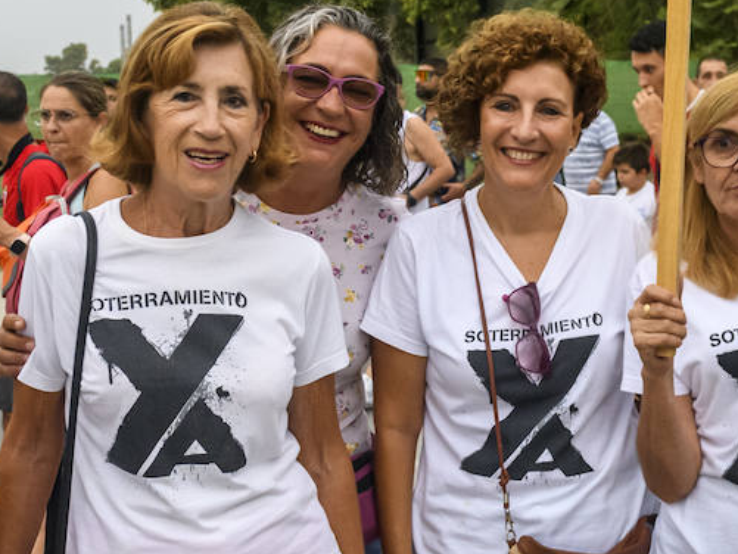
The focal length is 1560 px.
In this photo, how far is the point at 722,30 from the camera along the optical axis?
77.6 ft

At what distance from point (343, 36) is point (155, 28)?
49 cm

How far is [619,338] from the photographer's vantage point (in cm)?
287

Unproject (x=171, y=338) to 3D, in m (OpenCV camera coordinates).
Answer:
(-0.32, 0.10, 2.57)

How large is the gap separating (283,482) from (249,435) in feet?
0.40

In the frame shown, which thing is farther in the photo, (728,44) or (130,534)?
(728,44)

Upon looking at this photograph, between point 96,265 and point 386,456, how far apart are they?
2.22ft

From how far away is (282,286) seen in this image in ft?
8.74

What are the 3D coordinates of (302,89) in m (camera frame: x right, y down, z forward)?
(-0.12, -0.36, 3.03)

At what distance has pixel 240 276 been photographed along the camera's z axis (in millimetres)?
2632

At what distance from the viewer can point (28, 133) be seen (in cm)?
730

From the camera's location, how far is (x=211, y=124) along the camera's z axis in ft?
8.53

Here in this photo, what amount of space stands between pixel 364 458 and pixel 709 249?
0.80m

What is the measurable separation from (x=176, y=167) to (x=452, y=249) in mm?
602

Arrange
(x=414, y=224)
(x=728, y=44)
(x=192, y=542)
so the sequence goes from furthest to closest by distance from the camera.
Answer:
(x=728, y=44) → (x=414, y=224) → (x=192, y=542)

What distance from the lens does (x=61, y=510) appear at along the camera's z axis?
8.45 ft

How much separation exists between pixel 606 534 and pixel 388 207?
32.5 inches

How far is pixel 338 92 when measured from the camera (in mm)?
3036

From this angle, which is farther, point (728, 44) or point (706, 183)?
point (728, 44)

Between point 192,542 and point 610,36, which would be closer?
point 192,542

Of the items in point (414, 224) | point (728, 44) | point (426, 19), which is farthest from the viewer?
point (426, 19)

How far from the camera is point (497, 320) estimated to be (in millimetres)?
2856

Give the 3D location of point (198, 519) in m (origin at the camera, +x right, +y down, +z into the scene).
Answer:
(-0.28, 0.40, 2.55)
